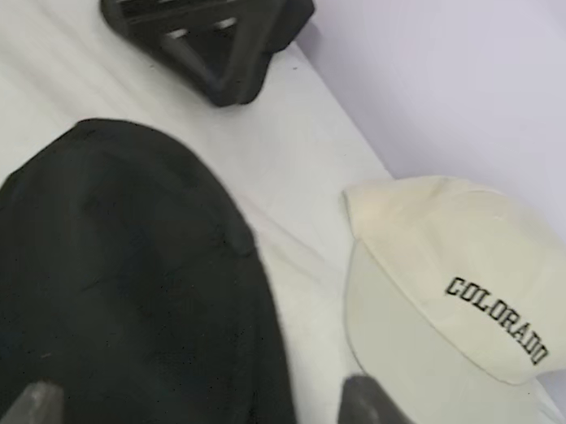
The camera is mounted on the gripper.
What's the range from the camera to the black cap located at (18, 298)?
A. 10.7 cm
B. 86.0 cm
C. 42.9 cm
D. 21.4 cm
D
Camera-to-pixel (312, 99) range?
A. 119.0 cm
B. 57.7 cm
B
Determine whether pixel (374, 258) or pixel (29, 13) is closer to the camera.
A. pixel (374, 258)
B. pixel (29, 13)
B
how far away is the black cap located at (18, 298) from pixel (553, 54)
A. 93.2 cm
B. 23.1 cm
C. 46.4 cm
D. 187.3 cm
C
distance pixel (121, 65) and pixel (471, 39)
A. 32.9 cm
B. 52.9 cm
A
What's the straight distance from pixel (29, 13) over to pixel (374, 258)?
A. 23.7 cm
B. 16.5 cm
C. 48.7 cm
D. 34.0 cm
D
